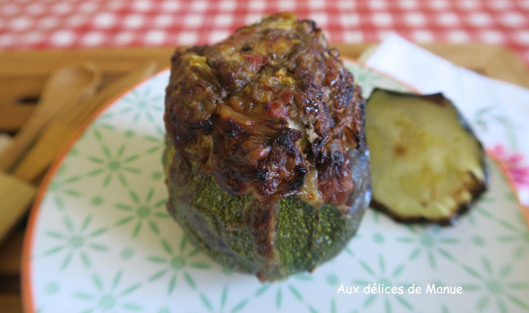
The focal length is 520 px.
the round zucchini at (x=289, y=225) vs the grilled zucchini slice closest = the round zucchini
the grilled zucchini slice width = 7 centimetres
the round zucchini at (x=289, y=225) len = 8 centimetres
